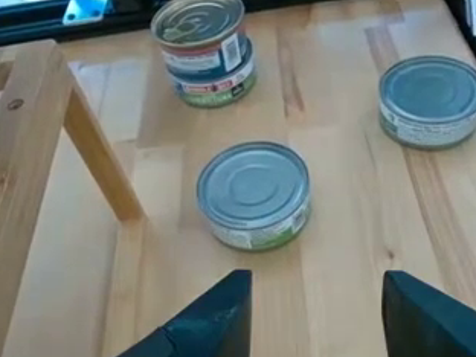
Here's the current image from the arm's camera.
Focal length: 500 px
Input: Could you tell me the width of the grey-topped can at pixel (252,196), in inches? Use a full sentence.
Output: The estimated width of the grey-topped can at pixel (252,196) is 3.3 inches.
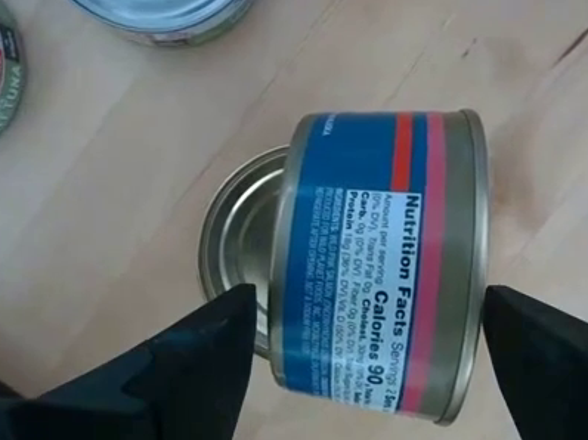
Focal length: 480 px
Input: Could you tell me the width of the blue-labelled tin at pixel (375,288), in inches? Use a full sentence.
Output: The estimated width of the blue-labelled tin at pixel (375,288) is 1.7 inches.
